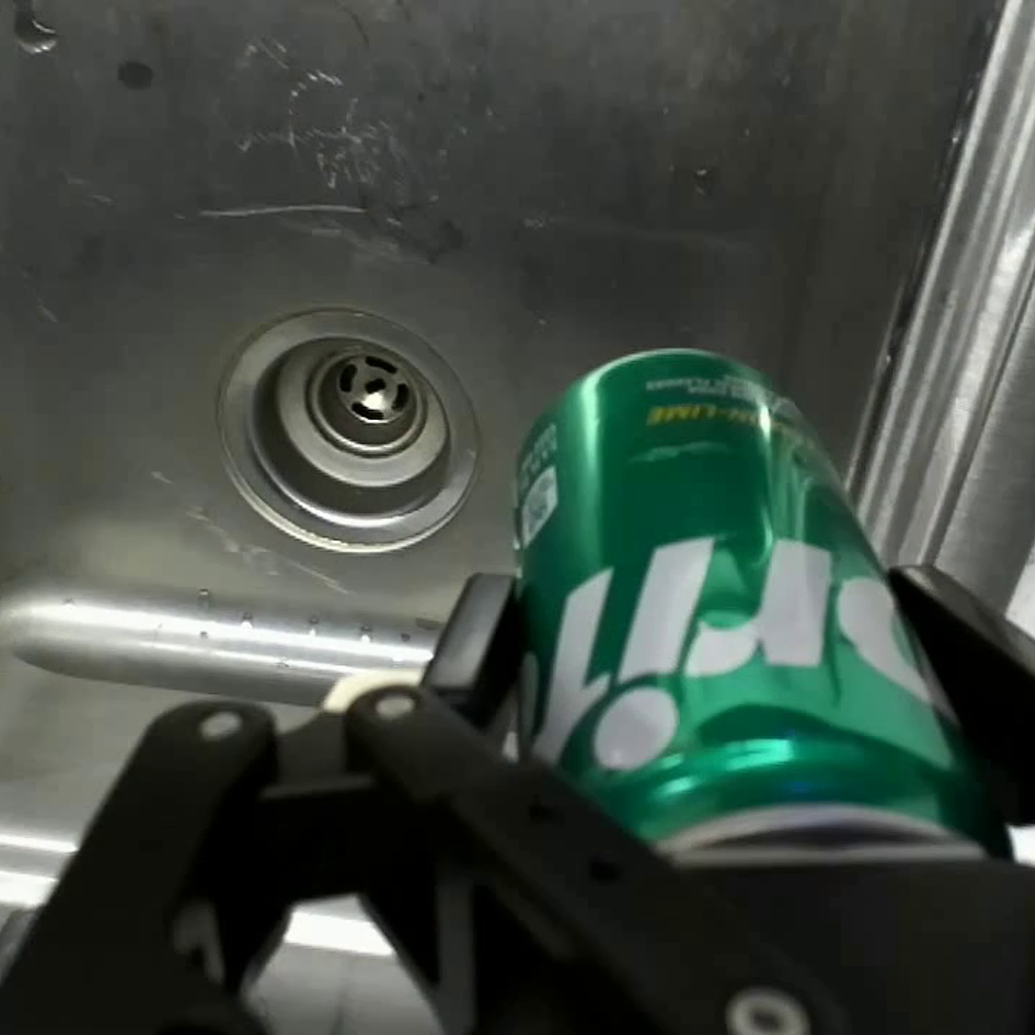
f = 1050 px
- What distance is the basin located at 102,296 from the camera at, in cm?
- 43.1 centimetres, roughly.
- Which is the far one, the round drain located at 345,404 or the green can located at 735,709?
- It's the round drain.
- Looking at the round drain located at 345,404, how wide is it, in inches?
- Maybe 4.5 inches.
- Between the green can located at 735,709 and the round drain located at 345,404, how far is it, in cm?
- The distance is about 37.3 centimetres.
